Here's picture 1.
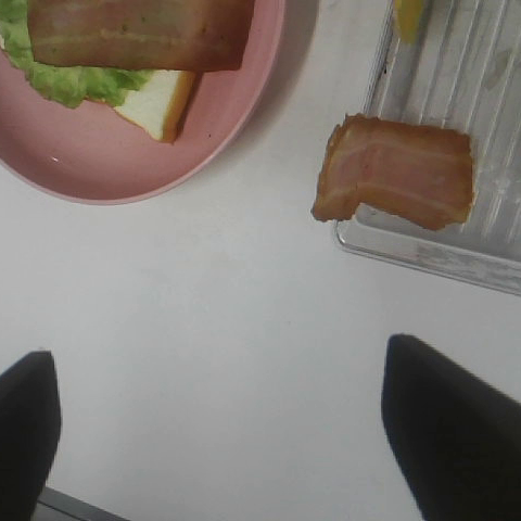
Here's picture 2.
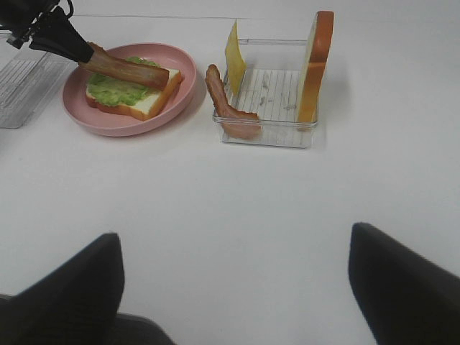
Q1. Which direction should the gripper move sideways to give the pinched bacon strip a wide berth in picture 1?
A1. left

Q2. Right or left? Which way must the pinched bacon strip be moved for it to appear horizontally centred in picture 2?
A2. right

